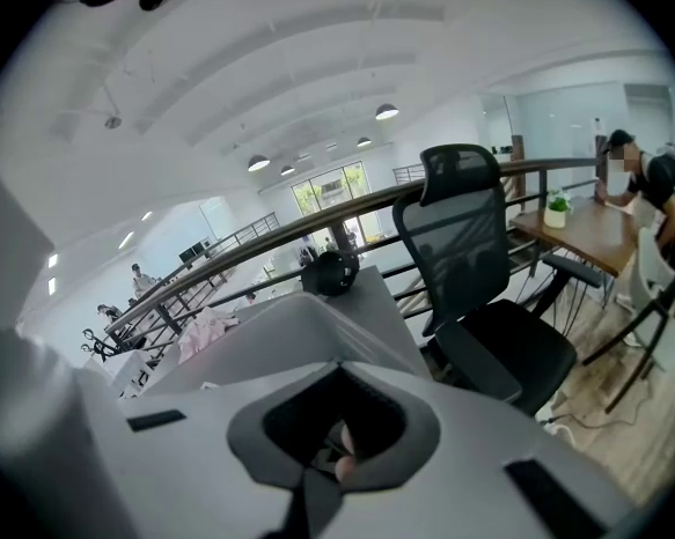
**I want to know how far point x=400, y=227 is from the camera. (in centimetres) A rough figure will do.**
52 centimetres.

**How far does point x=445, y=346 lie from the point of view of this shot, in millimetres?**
350 millimetres, roughly.

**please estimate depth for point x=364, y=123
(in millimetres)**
Point x=364, y=123 sits about 4583 millimetres away.

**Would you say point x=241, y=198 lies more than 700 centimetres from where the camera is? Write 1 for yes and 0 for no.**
0

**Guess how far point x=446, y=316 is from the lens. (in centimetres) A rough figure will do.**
It's 62 centimetres away.

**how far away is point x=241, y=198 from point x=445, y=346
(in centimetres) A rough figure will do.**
The distance is about 615 centimetres.

